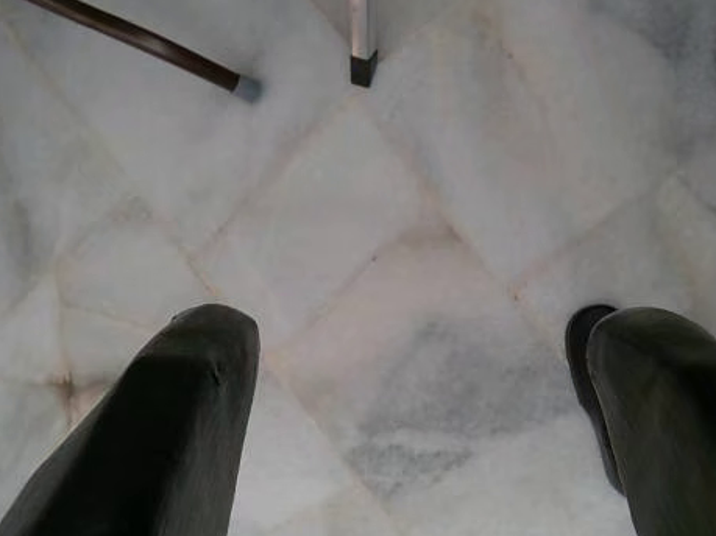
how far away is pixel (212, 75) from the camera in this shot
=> 0.65 m
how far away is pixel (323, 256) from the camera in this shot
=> 0.68 m
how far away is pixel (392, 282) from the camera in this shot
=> 0.66 m
